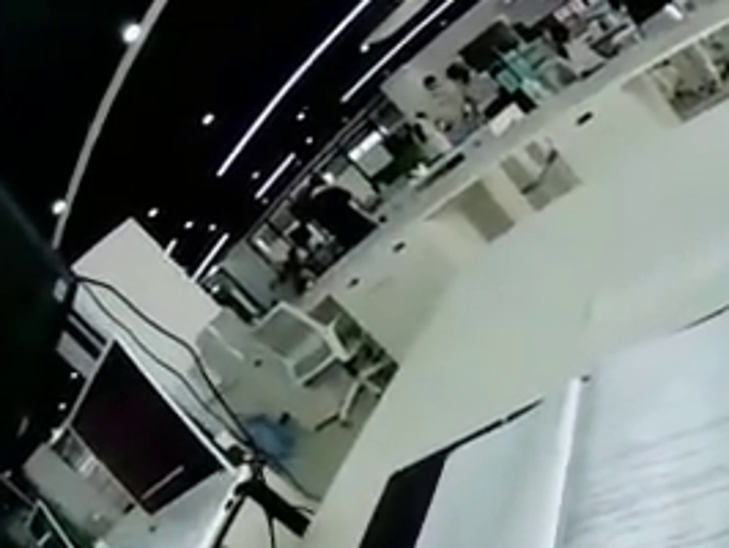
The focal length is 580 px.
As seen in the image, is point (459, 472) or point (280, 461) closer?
point (459, 472)

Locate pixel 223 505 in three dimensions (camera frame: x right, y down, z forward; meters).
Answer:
(-0.181, 0.272, 0.656)

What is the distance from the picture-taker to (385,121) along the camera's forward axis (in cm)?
576.9

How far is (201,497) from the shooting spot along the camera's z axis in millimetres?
744

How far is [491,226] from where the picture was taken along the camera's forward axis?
3.435 m

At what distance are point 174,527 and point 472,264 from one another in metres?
0.807

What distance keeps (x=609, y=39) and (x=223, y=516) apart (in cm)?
479.1

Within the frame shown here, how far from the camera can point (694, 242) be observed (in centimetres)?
57.1

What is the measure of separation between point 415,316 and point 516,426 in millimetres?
2523

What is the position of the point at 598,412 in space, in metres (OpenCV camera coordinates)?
(0.189, 0.108, 0.431)

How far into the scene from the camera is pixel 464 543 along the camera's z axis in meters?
0.439

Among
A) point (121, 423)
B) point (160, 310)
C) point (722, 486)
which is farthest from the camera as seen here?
point (160, 310)

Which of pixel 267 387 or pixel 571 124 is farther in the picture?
pixel 267 387

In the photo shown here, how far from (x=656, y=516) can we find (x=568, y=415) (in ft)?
0.556

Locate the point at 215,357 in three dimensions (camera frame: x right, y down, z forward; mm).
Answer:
(-1113, 572, 4180)

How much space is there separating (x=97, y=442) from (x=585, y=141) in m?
2.196

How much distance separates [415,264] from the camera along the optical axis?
114.30 inches

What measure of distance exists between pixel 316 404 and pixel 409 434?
3.152 meters

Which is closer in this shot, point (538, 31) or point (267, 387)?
point (267, 387)

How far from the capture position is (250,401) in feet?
13.750

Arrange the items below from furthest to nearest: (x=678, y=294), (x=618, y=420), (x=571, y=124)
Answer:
(x=571, y=124)
(x=678, y=294)
(x=618, y=420)

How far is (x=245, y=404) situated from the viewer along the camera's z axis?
4.249 m

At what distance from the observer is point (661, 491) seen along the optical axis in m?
0.307
